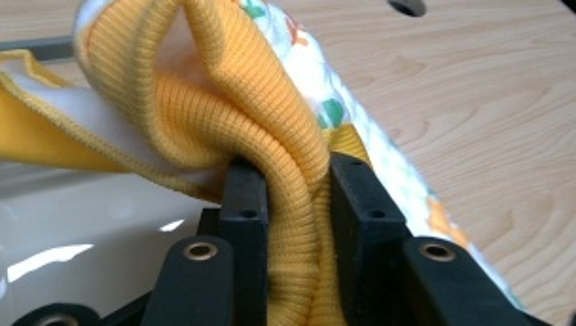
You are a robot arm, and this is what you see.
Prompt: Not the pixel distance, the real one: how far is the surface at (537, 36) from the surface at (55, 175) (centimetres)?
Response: 52.8 cm

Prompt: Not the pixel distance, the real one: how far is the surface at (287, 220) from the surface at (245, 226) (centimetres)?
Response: 2.0 cm

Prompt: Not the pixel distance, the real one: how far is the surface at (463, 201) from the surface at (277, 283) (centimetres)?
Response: 27.7 cm

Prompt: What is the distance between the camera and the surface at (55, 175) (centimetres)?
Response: 24.1 cm

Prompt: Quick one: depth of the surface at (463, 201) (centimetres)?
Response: 33.1 cm

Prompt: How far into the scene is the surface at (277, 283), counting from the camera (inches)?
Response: 3.6 in

